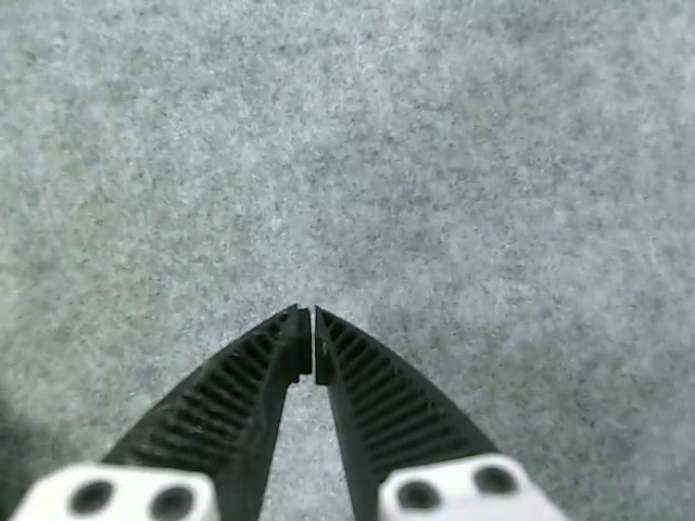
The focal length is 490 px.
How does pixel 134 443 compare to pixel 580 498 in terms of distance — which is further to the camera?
pixel 580 498

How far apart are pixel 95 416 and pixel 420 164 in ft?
0.401

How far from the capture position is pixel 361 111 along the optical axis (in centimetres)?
14.3

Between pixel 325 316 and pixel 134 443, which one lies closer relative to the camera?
pixel 134 443

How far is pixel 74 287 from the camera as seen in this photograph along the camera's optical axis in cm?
14.6

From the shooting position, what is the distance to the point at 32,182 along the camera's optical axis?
146 mm

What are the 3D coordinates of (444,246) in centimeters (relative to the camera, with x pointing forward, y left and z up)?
(14.4, -3.0, 0.2)

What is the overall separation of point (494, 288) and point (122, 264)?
0.360 feet

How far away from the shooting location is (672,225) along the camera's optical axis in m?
0.143

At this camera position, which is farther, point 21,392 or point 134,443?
point 21,392

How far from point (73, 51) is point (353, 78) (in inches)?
3.23

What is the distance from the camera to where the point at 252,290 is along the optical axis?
0.145 metres

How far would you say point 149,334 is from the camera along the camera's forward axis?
14.7cm

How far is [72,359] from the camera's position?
0.147 meters

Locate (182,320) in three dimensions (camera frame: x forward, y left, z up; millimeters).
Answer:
(146, 47, -20)

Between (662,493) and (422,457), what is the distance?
0.109 metres

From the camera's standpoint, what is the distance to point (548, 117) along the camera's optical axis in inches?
5.62

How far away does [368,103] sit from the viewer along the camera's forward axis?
143 mm

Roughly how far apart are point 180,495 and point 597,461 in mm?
125

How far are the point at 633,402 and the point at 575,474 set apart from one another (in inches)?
1.08

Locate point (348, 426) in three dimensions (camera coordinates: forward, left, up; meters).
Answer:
(0.093, -0.001, -0.032)
